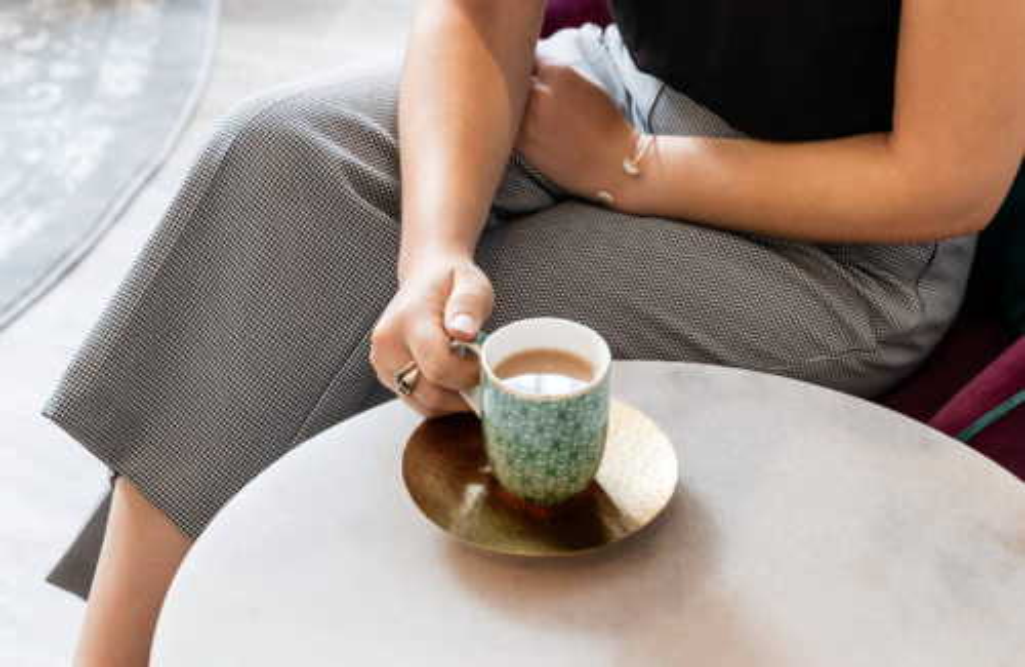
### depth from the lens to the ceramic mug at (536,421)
The ceramic mug at (536,421) is at a depth of 871 mm.

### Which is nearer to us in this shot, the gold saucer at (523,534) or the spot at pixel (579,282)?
Between the gold saucer at (523,534) and the spot at pixel (579,282), the one more in the foreground is the gold saucer at (523,534).

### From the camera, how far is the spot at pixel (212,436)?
The spot at pixel (212,436) sits 1079 mm from the camera.

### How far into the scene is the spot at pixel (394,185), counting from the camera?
The distance from the camera to the spot at pixel (394,185) comes out to 1119 mm.

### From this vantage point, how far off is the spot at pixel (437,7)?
The spot at pixel (437,7) appears at a camera distance of 1176 mm.

